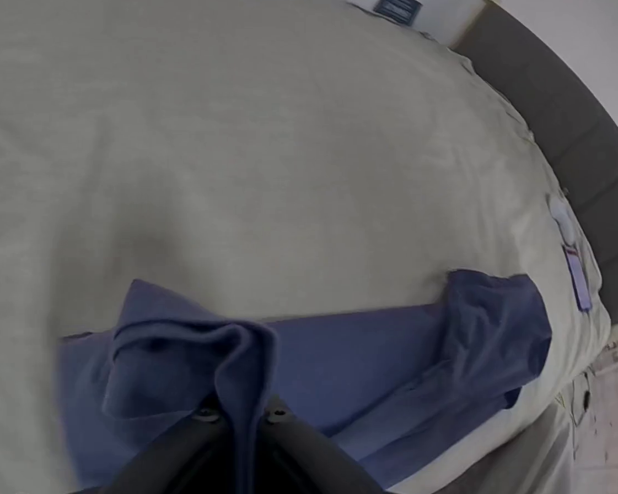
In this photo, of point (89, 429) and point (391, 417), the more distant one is point (391, 417).
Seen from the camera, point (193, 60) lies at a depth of 34.5 centimetres.
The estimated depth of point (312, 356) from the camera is 23.6 centimetres.
